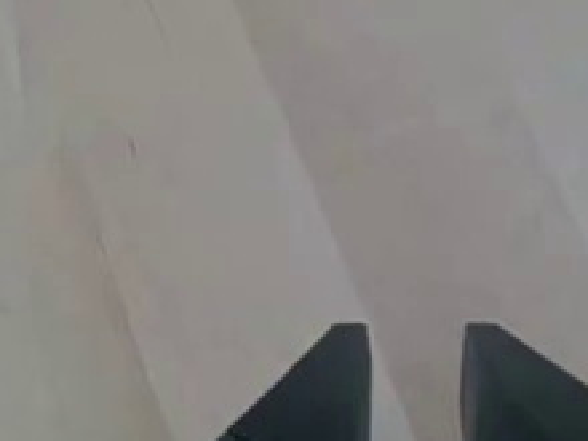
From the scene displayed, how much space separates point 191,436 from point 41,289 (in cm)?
4.6

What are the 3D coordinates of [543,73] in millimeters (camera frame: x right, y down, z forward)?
(54, -32, 185)

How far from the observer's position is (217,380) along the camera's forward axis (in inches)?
7.06

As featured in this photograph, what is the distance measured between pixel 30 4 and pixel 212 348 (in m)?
0.092

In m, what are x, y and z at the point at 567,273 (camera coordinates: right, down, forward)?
(0.056, 0.011, 0.175)

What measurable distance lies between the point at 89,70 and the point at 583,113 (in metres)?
0.110

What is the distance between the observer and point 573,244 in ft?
0.578

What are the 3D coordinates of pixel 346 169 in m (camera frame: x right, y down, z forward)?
(0.011, -0.011, 0.186)

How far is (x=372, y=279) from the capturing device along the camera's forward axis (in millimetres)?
180

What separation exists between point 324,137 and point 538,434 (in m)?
0.118

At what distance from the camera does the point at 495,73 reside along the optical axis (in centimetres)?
18.7

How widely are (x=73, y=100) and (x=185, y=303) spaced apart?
54 millimetres

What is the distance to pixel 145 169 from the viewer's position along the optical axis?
0.192m

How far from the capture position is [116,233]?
190 millimetres

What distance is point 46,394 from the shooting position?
0.602ft

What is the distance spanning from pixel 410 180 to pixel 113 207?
0.065m

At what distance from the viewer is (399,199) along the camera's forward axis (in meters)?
0.183

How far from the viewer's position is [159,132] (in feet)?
0.637
